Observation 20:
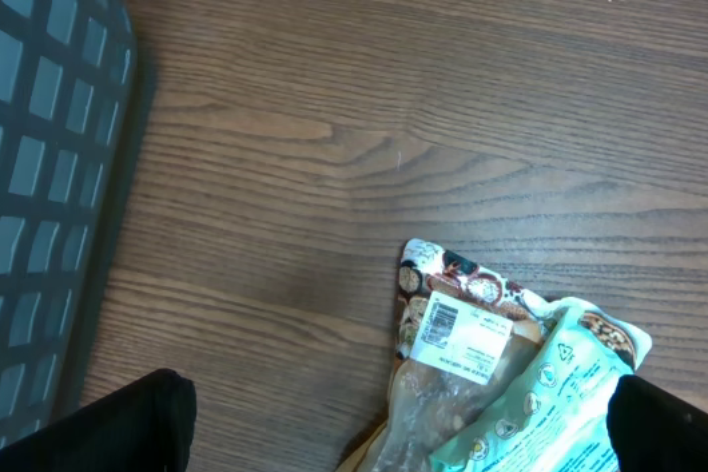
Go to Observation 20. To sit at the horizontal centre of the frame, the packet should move left.
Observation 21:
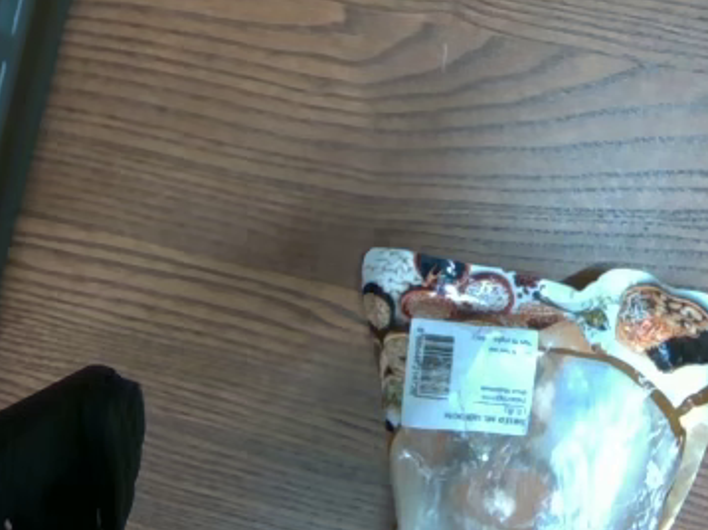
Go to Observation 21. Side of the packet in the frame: right.
